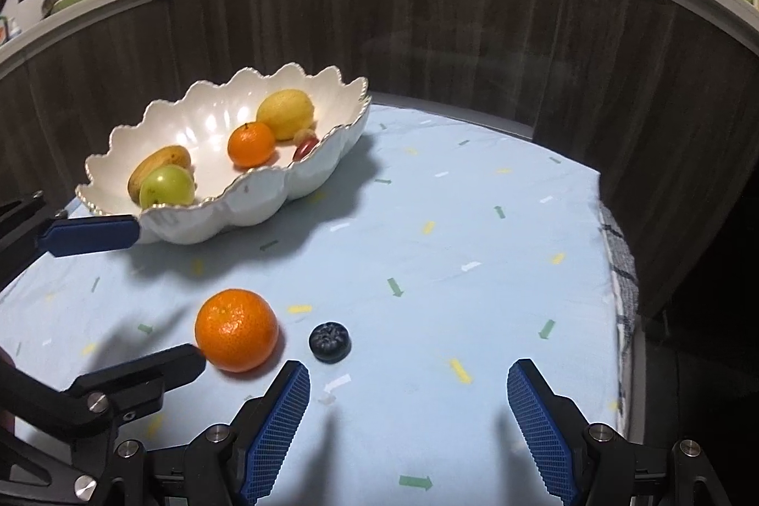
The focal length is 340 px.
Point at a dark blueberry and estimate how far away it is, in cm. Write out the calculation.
Position in the image: (327, 340)
Endpoints: (310, 349), (349, 336)
Span in pixels = √((349 - 310)² + (349 - 336)²) = 41 px
Real span ≈ 2.1 cm
Depth = focal length × real span / span in pixels = 340 × 2.1 / 41 = 17.4 cm
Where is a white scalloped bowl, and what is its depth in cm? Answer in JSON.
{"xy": [199, 122], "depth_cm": 31.8}
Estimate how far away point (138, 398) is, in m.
0.078
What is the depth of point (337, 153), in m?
0.221
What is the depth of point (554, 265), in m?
0.218
